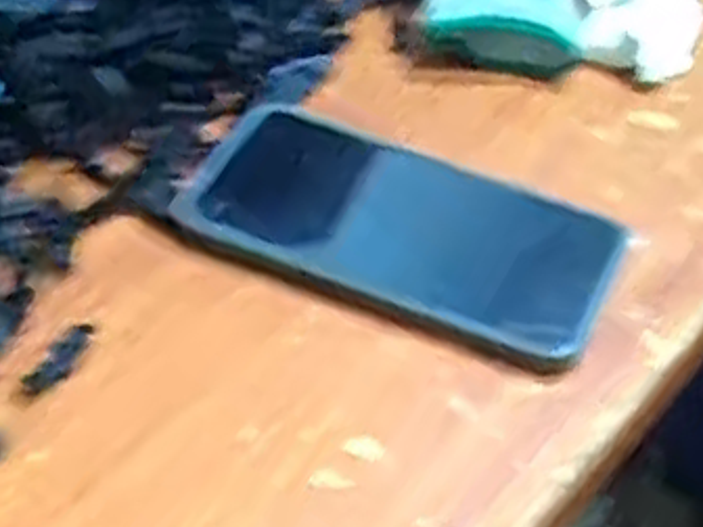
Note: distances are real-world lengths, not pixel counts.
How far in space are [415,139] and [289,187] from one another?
7.7 centimetres

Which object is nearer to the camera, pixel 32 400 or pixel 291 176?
pixel 32 400

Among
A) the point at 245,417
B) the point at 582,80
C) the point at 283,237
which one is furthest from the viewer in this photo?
the point at 582,80

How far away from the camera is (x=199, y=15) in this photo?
55.8cm

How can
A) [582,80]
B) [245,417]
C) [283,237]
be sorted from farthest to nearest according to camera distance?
1. [582,80]
2. [283,237]
3. [245,417]

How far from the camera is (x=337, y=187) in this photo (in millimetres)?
494

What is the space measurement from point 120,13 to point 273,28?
0.07 metres

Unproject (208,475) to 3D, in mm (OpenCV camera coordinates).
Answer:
(-47, 69, 417)

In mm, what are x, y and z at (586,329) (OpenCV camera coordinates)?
(85, 24, 453)

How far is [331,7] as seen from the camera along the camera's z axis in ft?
1.93

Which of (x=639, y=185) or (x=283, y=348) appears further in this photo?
(x=639, y=185)

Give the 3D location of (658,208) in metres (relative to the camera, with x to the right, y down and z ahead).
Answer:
(0.125, -0.023, 0.508)

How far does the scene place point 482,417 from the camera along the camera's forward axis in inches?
17.14

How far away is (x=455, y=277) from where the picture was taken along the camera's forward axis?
46.5cm

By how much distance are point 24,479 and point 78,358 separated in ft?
0.16

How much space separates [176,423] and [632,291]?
0.18 metres

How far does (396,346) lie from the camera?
0.45 metres

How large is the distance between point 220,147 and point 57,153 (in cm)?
6.6

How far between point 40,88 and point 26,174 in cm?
3.8

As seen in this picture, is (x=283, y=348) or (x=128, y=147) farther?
(x=128, y=147)

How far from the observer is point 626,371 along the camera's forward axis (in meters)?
0.45

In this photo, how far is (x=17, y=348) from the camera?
45.4 cm

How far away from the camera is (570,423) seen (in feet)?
1.41
